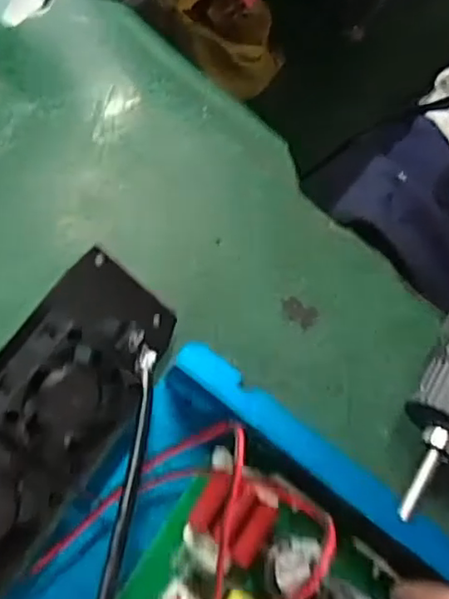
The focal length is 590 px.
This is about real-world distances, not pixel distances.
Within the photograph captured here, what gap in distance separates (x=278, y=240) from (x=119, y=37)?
5.28 inches

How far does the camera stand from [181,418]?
241mm

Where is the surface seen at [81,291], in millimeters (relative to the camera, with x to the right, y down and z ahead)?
(-54, -4, 219)

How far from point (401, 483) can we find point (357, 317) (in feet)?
0.22

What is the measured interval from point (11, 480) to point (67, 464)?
1.9cm

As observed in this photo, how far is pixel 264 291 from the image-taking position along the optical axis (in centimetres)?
28.0

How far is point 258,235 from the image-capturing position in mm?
283

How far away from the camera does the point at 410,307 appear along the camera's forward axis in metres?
0.29

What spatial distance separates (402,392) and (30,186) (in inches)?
7.36

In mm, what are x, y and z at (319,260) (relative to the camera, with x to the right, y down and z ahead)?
(43, -20, 284)

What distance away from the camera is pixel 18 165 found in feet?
0.86

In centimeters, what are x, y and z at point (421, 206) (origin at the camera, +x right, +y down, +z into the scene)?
(13.6, -6.8, 43.2)

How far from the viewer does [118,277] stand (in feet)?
0.76

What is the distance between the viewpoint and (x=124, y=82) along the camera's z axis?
28.2 cm

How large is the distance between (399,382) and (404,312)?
31 mm

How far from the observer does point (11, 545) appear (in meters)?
0.20

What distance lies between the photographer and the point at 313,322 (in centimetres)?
27.7
